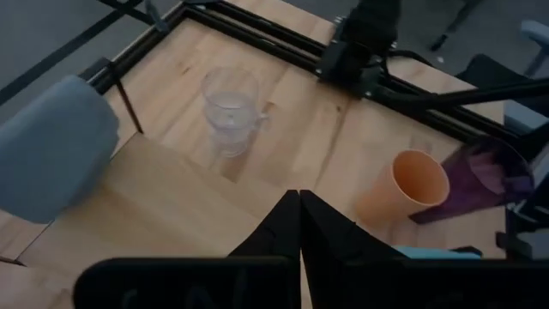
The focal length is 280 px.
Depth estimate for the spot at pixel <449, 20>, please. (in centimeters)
Around 226.1 centimeters
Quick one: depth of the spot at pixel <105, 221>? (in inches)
Around 13.2 inches
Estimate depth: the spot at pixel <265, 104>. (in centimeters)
Around 51.5 centimeters
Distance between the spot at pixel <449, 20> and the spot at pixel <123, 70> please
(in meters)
Around 2.643 meters
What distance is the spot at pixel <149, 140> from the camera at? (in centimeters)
Around 39.5 centimeters
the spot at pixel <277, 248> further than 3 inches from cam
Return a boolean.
False
